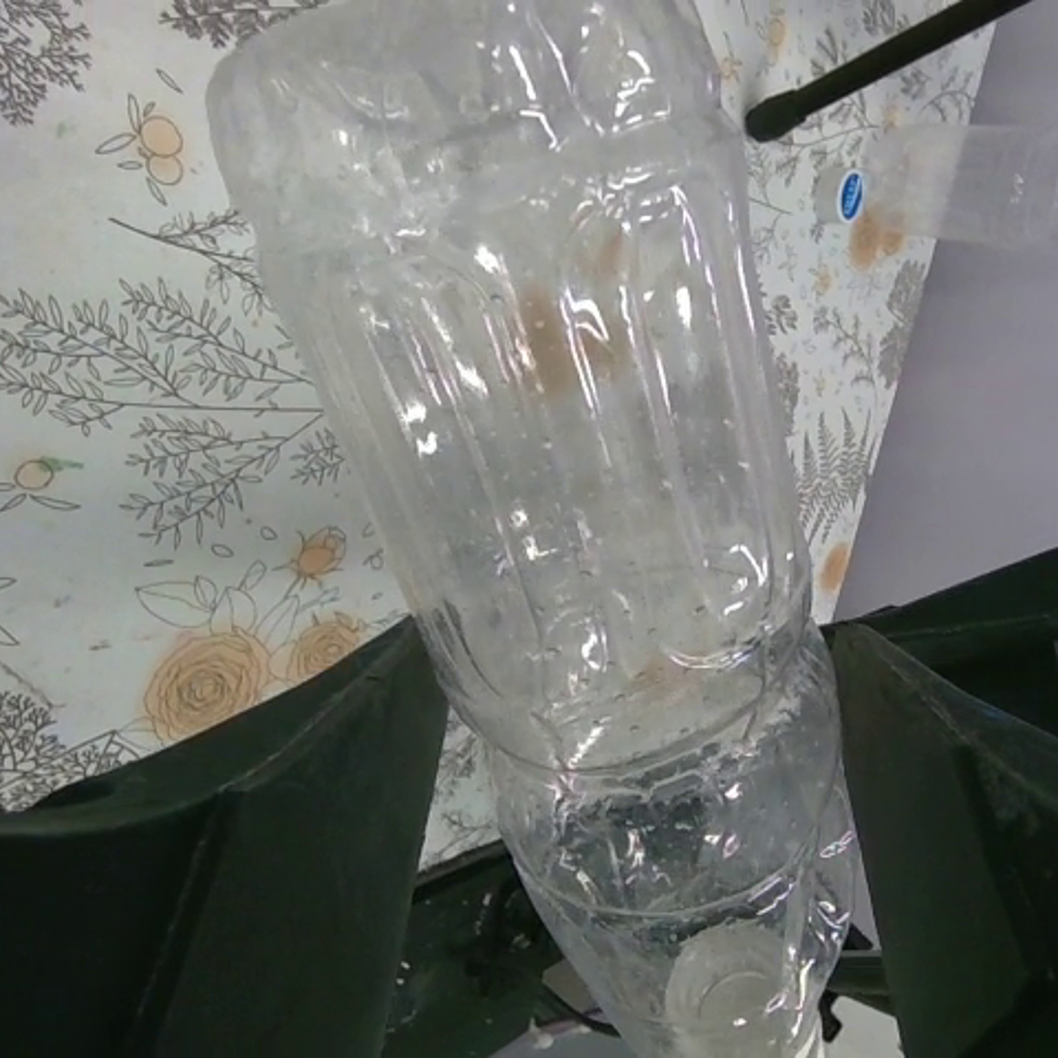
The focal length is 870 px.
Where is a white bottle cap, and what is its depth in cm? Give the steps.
Pixel: (836, 186)
Endpoints: (839, 166), (839, 221)
Apparent size = 221 - 166 = 55 px
Real size: about 2.9 cm
Depth = focal length * real size / apparent size = 870 * 2.9 / 55 = 45.9 cm
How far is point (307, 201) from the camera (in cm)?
11.1
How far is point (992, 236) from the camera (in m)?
0.484
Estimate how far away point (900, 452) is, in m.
0.695
